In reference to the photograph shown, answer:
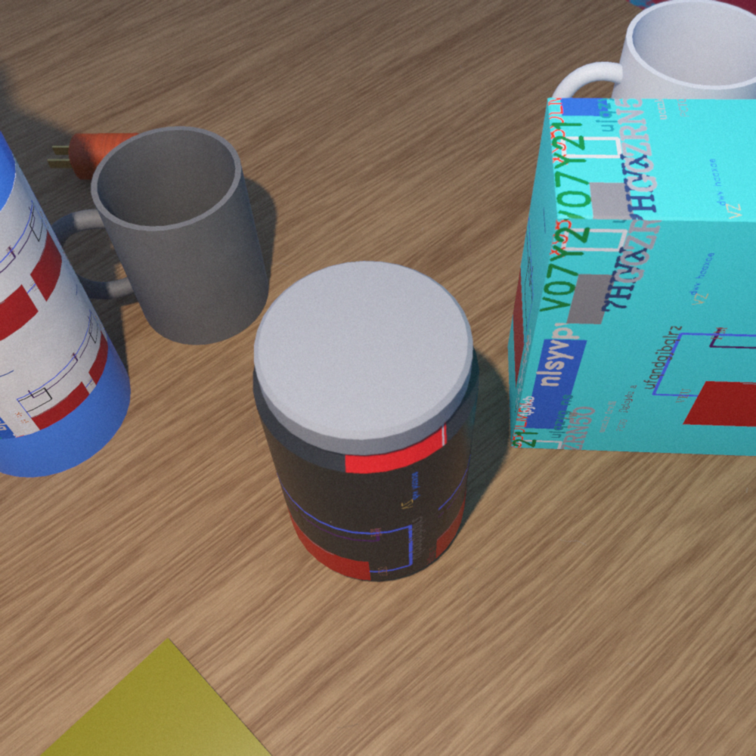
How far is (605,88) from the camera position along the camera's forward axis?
57.3cm

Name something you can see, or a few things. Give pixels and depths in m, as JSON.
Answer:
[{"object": "mug", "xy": [187, 260], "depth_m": 0.405}]

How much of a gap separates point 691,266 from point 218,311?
0.248m

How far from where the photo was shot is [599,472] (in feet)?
1.341

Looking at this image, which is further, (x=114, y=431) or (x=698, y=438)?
(x=114, y=431)

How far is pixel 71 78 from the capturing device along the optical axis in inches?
23.70

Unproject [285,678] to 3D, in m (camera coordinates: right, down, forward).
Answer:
(-0.041, 0.132, 0.359)

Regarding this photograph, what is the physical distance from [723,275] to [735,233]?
22 mm

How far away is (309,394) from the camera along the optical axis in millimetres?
281

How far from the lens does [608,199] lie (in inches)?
11.19

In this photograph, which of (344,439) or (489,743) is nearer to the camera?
(344,439)

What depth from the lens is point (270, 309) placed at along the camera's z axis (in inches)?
11.91

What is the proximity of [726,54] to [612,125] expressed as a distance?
22.4 cm

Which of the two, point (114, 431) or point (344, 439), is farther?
point (114, 431)

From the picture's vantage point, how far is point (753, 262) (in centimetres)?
29.4

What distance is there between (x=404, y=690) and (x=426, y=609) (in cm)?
3.7

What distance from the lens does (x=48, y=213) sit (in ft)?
1.722

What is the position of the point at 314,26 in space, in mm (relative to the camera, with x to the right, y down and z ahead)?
(-48, -270, 627)
